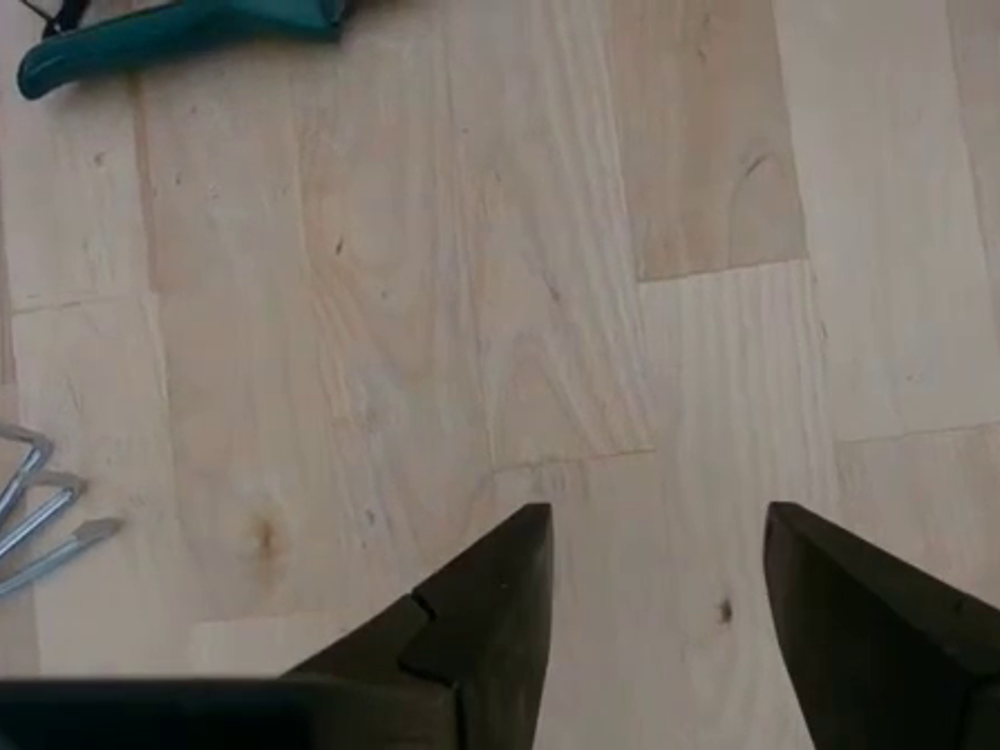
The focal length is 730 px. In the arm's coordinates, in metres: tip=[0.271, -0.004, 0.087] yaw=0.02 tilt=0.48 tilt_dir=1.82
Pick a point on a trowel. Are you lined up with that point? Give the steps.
Trowel: pixel (126, 43)
Spot straight below the gripper: (662, 509)
Offset right in the picture ≈ -0.154 m
Offset up in the picture ≈ 0.135 m
Picture right, in the arm's axes = (cos(yaw), sin(yaw)) = (cos(0.02), sin(0.02)) = (1.000, 0.020)
Picture up, in the arm's axes = (-sin(yaw), cos(yaw)) = (-0.020, 1.000)
Move = offset right × picture right + offset up × picture up = -0.154 × (1.000, 0.020) + 0.135 × (-0.020, 1.000) = (-0.157, 0.132) m
Goal = tip + move = (0.271, -0.004) + (-0.157, 0.132) = (0.114, 0.128) m
Length of the move = √((-0.157)² + 0.132²) = 0.205 m
Lined up (within 0.02 m)? 0.205 ≥ 0.02, so no
